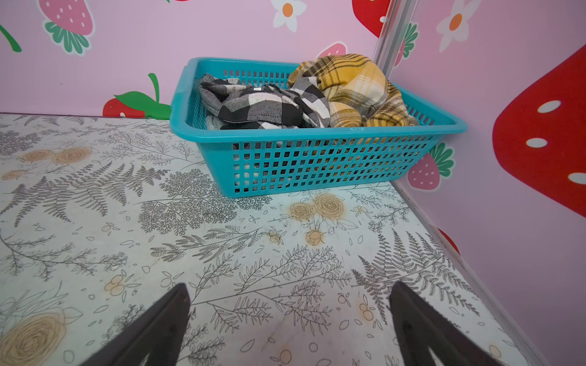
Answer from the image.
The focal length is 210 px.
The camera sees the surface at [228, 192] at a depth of 9.9 in.
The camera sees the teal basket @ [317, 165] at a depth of 9.9 in.
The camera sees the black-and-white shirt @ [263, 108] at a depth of 9.2 in.
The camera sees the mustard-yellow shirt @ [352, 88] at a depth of 12.5 in.
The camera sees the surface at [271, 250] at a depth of 8.7 in.
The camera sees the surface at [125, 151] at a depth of 12.3 in.
